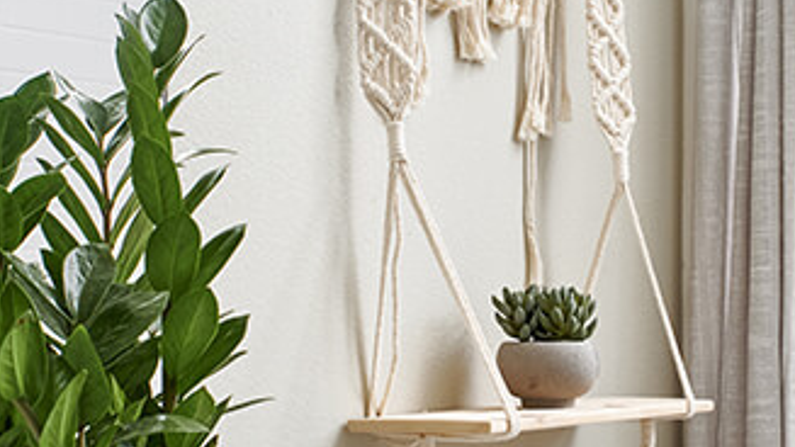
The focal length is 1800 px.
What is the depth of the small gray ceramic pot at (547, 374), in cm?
181.3
